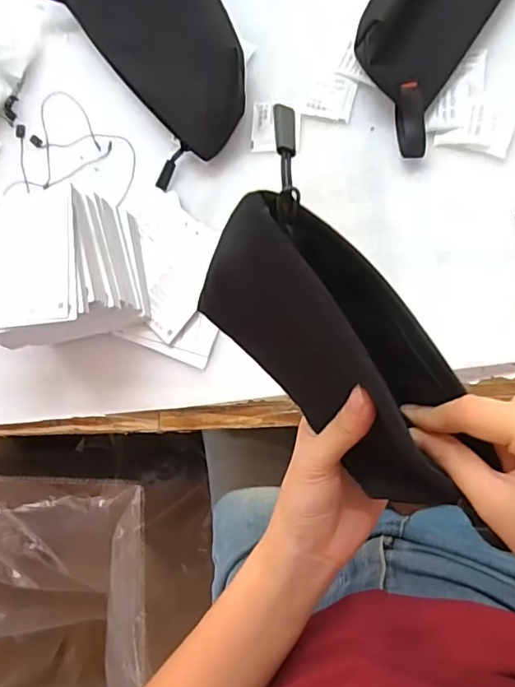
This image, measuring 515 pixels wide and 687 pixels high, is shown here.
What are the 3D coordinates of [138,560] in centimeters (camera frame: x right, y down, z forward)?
(-13.9, 26.1, 60.1)

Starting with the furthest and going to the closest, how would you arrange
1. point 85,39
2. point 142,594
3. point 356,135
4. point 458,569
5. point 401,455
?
point 142,594, point 85,39, point 356,135, point 458,569, point 401,455

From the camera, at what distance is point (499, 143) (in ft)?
1.294

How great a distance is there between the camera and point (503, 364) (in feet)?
1.224

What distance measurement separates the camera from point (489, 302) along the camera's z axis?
382mm

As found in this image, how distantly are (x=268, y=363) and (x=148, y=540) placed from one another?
422 mm

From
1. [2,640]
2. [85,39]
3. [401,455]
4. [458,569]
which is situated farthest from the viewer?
[2,640]

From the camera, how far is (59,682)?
1025 millimetres

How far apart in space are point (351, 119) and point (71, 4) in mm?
266

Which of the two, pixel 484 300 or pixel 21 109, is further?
pixel 21 109

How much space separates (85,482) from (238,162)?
406mm

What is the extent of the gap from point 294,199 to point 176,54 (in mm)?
294

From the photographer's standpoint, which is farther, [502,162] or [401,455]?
[502,162]

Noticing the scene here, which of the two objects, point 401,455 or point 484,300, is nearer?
point 401,455

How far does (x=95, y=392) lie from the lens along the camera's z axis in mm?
460

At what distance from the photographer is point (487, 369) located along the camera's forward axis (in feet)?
1.233

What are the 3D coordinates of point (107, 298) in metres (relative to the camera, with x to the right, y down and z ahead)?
(-0.107, -0.029, 0.402)

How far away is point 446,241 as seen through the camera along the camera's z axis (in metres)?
0.397

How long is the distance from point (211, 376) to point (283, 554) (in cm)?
18.3

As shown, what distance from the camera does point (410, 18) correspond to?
1.311ft

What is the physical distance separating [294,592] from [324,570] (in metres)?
0.023

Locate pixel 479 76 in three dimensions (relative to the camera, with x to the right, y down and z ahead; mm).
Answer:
(174, -202, 408)

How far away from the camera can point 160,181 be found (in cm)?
46.7
